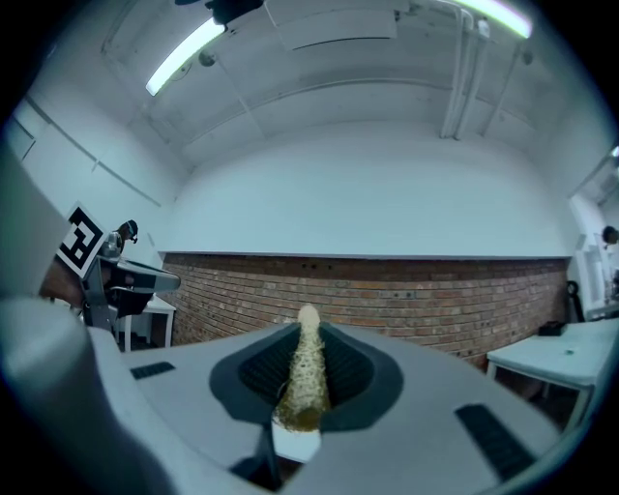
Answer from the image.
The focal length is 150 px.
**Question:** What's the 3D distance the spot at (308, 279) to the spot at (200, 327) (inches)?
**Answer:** roughly 45.5 inches

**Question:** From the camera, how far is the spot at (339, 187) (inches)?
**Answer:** roughly 42.0 inches

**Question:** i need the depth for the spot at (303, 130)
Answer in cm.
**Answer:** roughly 150.8 centimetres

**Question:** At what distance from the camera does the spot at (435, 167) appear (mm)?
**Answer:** roughly 919 millimetres

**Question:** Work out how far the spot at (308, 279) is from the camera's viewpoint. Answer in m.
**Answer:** roughly 1.026 metres

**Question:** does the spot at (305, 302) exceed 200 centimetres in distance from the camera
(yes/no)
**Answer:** no

